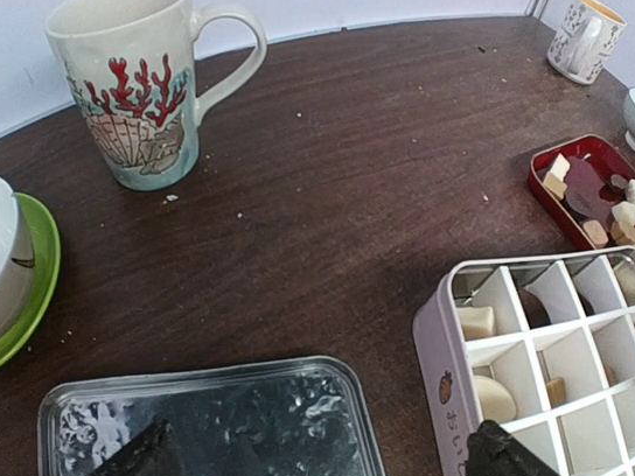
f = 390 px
### If the arm reached for the image centre instead of the metal lid, which way would it be off from the metal lid, left or right?
Right.

### To turn away from the metal lid, should the wrist camera pan right or left?
Right.

### Which of the image's two halves, left or right, should you print if you want the part of the green saucer at (36, 289) in the print?
Left.

